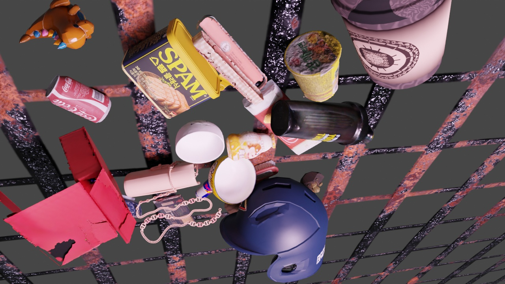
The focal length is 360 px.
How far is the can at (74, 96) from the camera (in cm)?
64.1
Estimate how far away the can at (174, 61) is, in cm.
61.0
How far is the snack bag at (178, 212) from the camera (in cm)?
101.4
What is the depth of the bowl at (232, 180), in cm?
87.0
